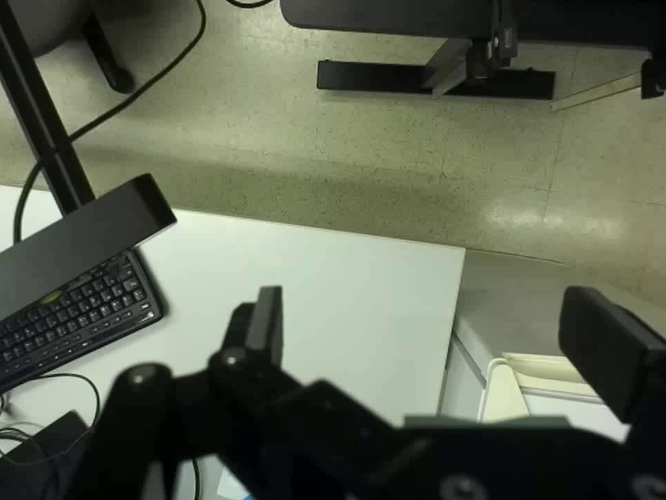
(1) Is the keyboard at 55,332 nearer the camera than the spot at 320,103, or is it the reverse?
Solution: The keyboard at 55,332.
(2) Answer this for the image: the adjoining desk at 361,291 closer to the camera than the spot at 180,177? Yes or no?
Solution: Yes.
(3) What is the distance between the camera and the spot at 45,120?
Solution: ~0.46 m.
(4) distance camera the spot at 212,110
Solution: ~1.57 m.
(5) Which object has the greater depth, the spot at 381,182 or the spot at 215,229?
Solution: The spot at 381,182.
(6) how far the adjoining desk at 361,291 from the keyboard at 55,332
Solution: ~0.48 m.
